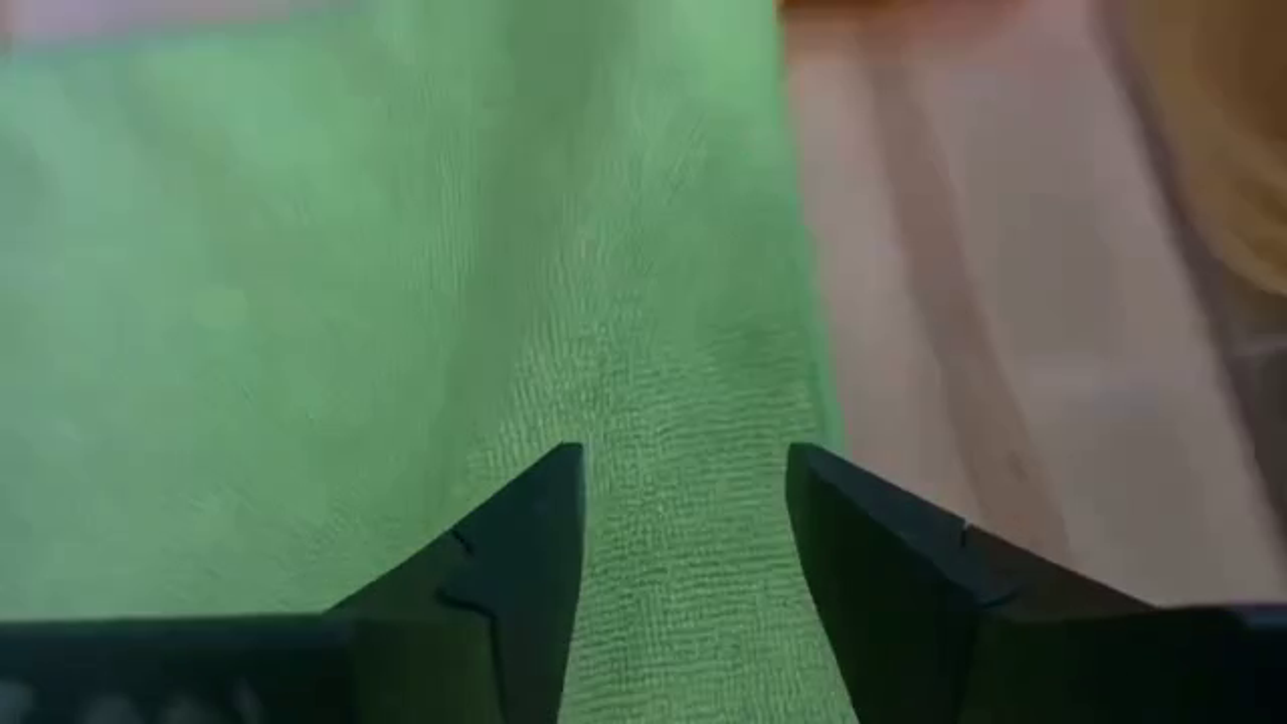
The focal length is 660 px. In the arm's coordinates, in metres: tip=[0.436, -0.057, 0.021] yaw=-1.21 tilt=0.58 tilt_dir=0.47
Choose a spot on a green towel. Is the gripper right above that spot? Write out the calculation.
Green towel: pixel (405, 240)
Going straight down, the gripper lands at: (701, 478)
Gap right in the picture ≈ -0.066 m
Gap up in the picture ≈ 0.054 m
Picture right, in the arm's axes = (cos(yaw), sin(yaw)) = (cos(-1.21), sin(-1.21)) = (0.353, -0.936)
Picture up, in the arm's axes = (-sin(yaw), cos(yaw)) = (0.936, 0.353)
Move = gap right × picture right + gap up × picture up = -0.066 × (0.353, -0.936) + 0.054 × (0.936, 0.353) = (0.027, 0.081) m
New position = tip + move = (0.436, -0.057) + (0.027, 0.081) = (0.463, 0.024) m
Distance to move = √(0.027² + 0.081²) = 0.085 m
Lined up (within 0.02 m)? 0.085 ≥ 0.02, so no
